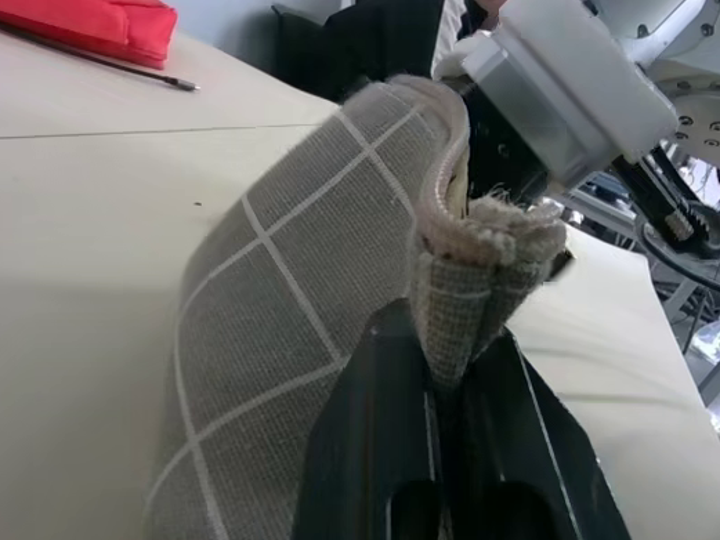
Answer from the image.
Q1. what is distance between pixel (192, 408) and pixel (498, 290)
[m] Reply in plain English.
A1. About 0.077 meters apart.

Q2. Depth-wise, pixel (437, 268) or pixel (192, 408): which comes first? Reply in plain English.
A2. Pixel (437, 268), by the look of it.

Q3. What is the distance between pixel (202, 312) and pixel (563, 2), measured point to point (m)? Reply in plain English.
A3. About 0.115 meters, straight-line.

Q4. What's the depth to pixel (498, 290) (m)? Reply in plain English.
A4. The depth is 0.062 meters.

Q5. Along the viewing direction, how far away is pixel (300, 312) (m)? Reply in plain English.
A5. Somewhere near 0.115 meters.

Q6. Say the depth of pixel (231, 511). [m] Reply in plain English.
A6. The depth is 0.094 meters.

